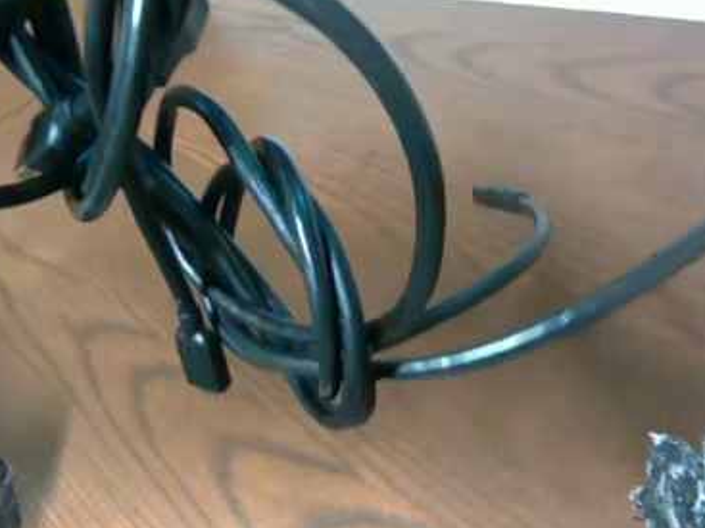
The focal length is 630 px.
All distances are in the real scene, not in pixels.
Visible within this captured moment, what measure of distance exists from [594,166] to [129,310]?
0.425 m

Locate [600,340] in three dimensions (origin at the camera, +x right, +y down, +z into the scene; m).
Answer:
(0.162, 0.051, 0.418)

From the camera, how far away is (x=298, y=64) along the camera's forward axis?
76.2 cm

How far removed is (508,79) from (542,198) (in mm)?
170

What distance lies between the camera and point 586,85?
589 mm

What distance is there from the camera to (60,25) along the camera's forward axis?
16.1 centimetres

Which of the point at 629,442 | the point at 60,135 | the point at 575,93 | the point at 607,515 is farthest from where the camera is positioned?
the point at 575,93

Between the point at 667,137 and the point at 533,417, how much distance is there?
27.2 cm

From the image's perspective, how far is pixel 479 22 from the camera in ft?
2.332

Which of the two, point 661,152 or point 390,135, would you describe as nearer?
point 661,152

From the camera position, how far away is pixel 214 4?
3.118ft

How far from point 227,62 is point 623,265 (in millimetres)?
577

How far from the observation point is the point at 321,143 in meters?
0.649

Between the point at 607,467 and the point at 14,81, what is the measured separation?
94.3 cm

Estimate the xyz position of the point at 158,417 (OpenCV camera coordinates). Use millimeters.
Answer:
(-153, 121, 477)

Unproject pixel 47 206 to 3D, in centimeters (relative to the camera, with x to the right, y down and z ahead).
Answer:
(-36.5, -6.9, 72.5)

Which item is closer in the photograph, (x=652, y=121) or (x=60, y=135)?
(x=60, y=135)

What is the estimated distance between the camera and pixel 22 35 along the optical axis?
155 mm

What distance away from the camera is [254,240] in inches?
22.81

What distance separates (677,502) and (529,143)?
0.506m

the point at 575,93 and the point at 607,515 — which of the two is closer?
the point at 607,515

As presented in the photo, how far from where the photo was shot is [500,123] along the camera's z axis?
58.7 cm

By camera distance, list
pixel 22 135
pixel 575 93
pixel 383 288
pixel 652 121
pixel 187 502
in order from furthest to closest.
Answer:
pixel 22 135 → pixel 575 93 → pixel 652 121 → pixel 383 288 → pixel 187 502
